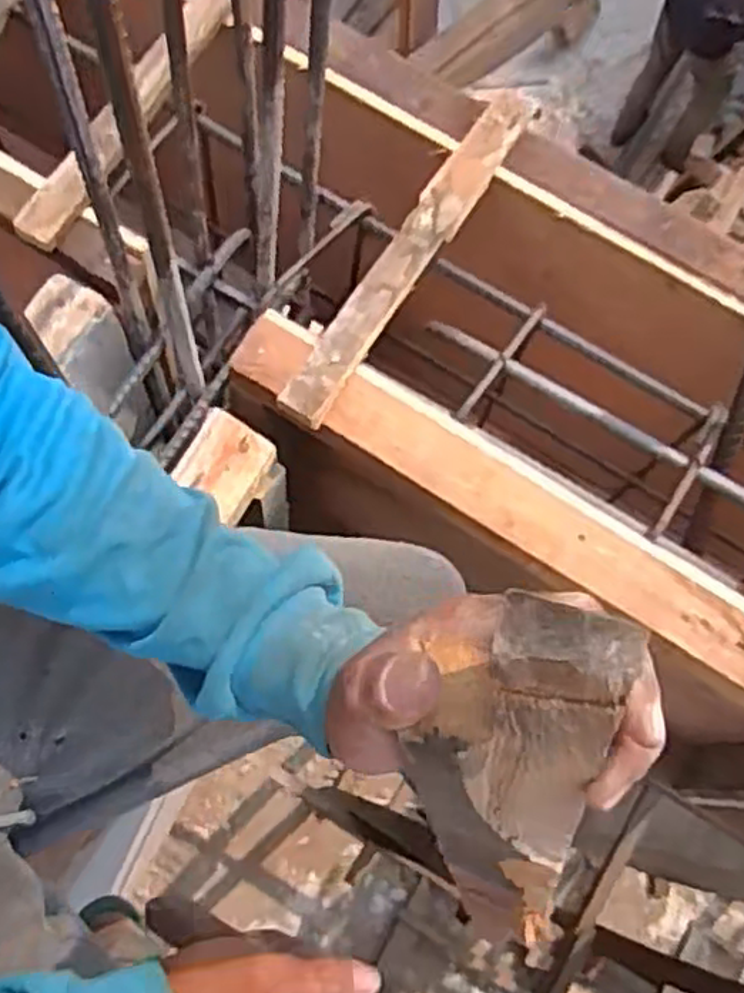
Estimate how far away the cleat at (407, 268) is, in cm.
69.2
